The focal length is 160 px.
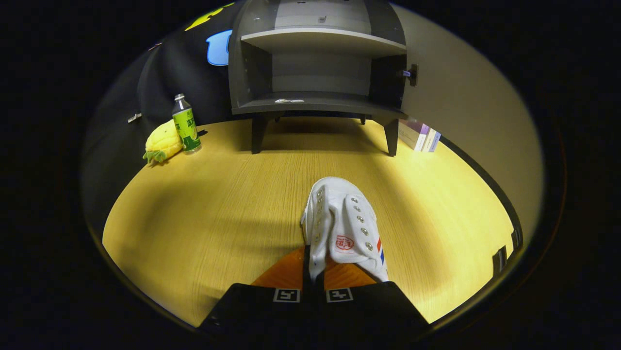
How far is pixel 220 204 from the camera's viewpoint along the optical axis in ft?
0.739

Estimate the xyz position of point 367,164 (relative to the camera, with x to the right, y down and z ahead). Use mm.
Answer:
(118, -42, 334)

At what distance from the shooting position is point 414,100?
8.72 inches

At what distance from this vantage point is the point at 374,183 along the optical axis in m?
0.284

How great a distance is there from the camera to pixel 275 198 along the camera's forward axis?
0.807ft

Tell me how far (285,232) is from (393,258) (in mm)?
148

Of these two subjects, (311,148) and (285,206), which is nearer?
(285,206)

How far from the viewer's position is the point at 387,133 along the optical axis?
33.5 cm

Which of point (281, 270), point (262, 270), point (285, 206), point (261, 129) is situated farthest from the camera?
point (261, 129)

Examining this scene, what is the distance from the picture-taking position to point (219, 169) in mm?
301

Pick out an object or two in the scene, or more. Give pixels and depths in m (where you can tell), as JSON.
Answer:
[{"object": "white canvas shoe", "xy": [341, 225]}, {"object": "grey shoe cabinet", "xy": [318, 73], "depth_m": 0.433}, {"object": "yellow pineapple toy", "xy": [162, 142]}, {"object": "green-labelled bottle", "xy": [185, 124], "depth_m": 0.298}]

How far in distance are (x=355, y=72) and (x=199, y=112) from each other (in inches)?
27.53

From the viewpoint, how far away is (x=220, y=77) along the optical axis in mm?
439

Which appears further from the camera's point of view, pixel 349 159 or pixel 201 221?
pixel 349 159

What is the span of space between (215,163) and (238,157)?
6.0 cm

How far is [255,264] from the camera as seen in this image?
15.7 centimetres

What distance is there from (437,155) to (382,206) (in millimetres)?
372

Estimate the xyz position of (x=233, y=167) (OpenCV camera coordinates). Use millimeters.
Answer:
(-172, -34, 307)
